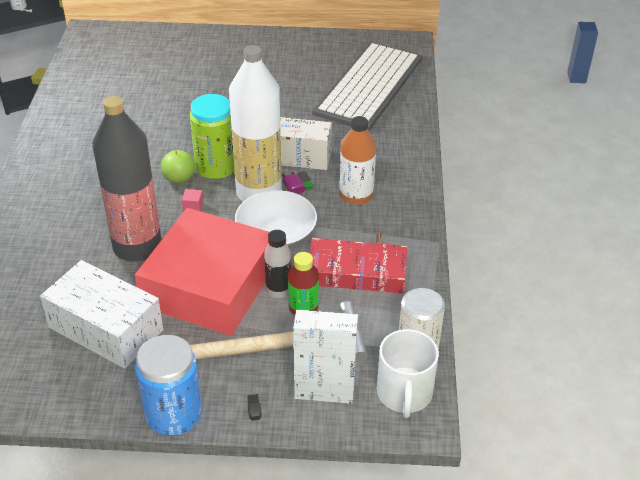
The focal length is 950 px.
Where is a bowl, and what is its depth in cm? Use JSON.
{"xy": [279, 214], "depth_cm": 176.4}
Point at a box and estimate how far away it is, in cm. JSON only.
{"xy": [102, 313], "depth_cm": 148.4}
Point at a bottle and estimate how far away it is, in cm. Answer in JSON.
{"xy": [255, 127], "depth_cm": 166.5}
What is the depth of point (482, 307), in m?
2.52
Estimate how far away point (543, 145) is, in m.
3.03
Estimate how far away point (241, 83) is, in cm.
162.7
